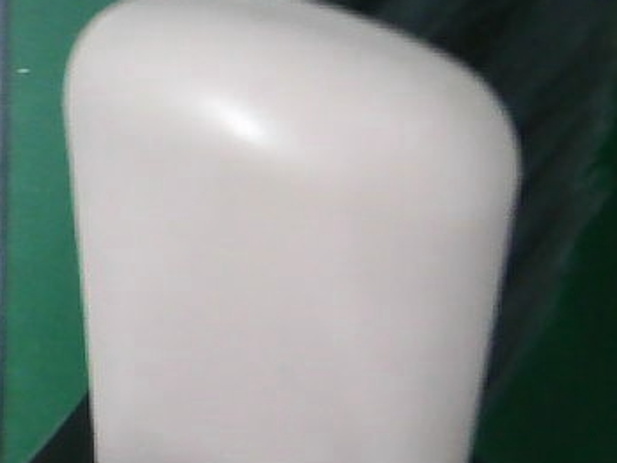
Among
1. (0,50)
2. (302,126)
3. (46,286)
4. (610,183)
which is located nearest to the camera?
(302,126)

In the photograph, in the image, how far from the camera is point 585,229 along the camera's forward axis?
16.9 cm

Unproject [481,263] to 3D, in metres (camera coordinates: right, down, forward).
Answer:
(0.015, 0.003, 0.077)

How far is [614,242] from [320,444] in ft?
0.347

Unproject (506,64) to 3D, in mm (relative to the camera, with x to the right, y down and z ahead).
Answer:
(32, -27, 146)

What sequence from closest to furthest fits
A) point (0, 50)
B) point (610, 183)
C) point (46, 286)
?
point (610, 183)
point (0, 50)
point (46, 286)

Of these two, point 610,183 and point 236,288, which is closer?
point 236,288

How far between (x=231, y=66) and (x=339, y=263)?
0.018 m

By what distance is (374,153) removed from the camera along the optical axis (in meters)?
0.069

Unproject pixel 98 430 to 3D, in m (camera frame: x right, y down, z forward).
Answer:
(-0.023, 0.022, 0.097)

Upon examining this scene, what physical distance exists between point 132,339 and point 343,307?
2.2 cm

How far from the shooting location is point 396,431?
8.3 cm

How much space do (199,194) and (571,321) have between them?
0.398ft

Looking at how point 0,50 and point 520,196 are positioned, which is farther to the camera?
point 0,50

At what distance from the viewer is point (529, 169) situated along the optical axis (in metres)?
0.161

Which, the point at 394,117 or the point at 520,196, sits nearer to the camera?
the point at 394,117

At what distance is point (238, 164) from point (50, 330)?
179mm

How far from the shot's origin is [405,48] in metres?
0.074

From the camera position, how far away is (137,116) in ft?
0.240

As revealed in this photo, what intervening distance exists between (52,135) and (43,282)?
0.136ft

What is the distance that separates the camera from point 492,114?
74mm

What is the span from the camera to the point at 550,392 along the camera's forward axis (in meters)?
0.183

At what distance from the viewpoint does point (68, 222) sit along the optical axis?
0.221 metres
